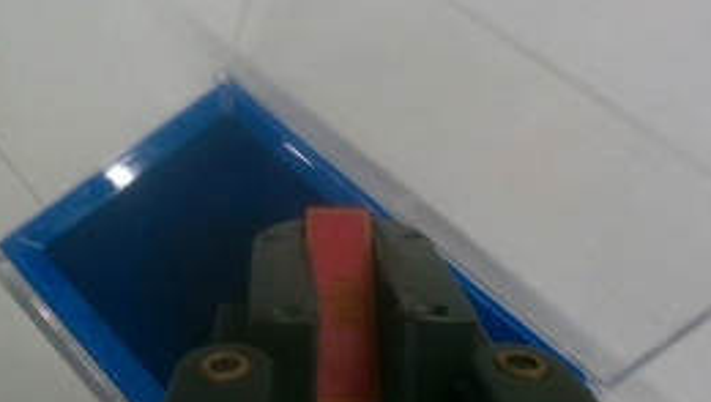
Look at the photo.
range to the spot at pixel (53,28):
206 mm
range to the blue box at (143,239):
153 mm
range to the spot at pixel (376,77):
212 mm
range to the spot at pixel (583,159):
204 mm
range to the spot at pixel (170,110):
194 mm
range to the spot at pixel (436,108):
208 mm
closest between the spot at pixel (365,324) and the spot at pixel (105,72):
the spot at pixel (365,324)
